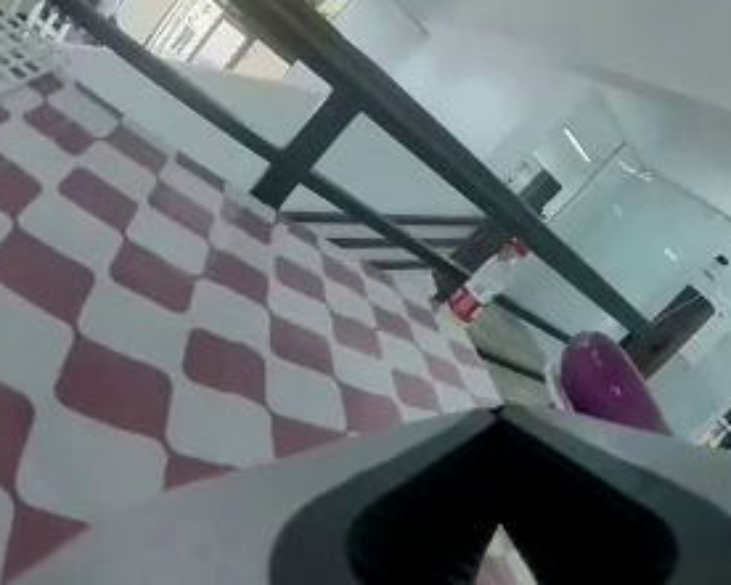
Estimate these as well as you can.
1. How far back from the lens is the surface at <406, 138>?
Approximately 75.7 centimetres.
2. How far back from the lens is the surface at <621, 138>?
Approximately 383.7 centimetres.
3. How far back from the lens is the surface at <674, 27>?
Approximately 196.4 centimetres.
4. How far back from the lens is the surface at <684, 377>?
Approximately 297.1 centimetres.
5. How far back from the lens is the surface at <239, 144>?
Approximately 77.8 centimetres.
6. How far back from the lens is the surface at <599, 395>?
Approximately 20.4 centimetres.
